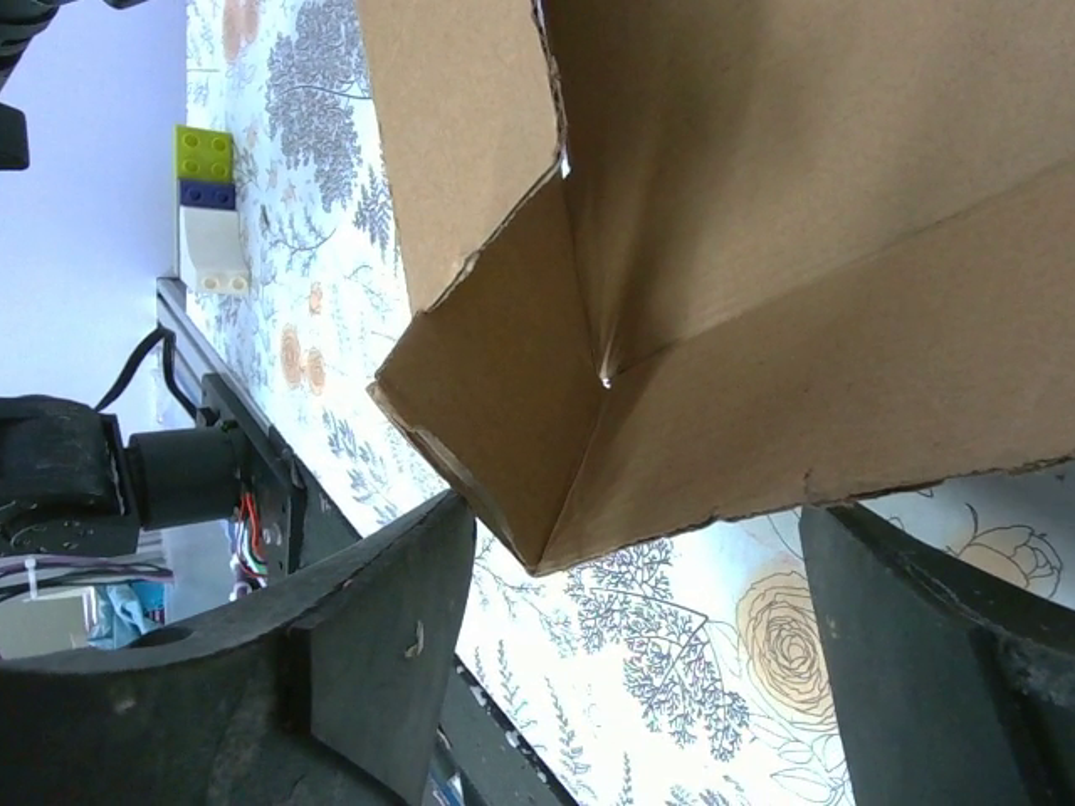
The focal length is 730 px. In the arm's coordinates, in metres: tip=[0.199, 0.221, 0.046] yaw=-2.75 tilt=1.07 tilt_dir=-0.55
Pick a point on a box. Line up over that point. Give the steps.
Box: at (934, 242)
Going straight down, the gripper lands at: (638, 500)
Gap right in the image ≈ 0.044 m
Gap up in the image ≈ 0.051 m
Image right, in the arm's axes = (cos(yaw), sin(yaw)) = (cos(-2.75), sin(-2.75)) = (-0.924, -0.382)
Image up, in the arm's axes = (-sin(yaw), cos(yaw)) = (0.382, -0.924)
Move = gap right × image right + gap up × image up = 0.044 × (-0.924, -0.382) + 0.051 × (0.382, -0.924) = (-0.021, -0.064) m
New position = tip + move = (0.199, 0.221) + (-0.021, -0.064) = (0.178, 0.157) m
Distance to move = √((-0.021)² + (-0.064)²) = 0.067 m
Already lined up (within 0.02 m)? 0.067 ≥ 0.02, so no
